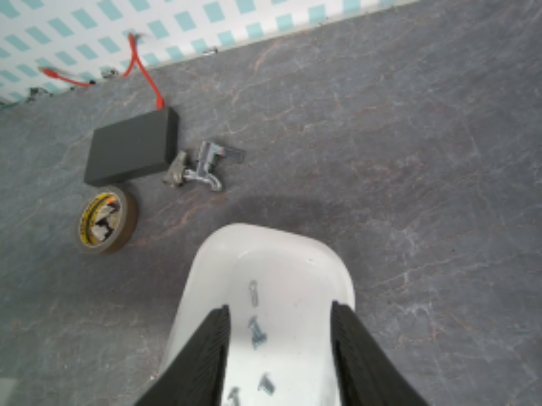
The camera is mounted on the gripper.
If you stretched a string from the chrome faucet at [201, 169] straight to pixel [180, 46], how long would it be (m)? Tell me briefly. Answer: The distance is about 0.318 m.
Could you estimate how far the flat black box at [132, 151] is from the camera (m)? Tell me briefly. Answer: Roughly 0.387 m.
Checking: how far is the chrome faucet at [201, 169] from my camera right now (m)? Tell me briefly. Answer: 0.336 m from the camera.
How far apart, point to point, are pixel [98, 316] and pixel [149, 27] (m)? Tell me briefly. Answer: That's roughly 0.489 m.
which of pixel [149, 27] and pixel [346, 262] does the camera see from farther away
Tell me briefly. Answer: Pixel [149, 27] is the farther one.
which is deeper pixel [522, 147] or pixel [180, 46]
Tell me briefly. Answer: That's pixel [180, 46].
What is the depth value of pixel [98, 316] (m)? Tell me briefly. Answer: It's roughly 0.339 m from the lens.
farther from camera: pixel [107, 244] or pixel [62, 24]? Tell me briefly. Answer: Pixel [62, 24] is more distant.
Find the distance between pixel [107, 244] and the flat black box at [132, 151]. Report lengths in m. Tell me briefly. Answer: Roughly 0.143 m.
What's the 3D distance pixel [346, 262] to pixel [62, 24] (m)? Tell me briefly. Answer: 0.658 m or so.
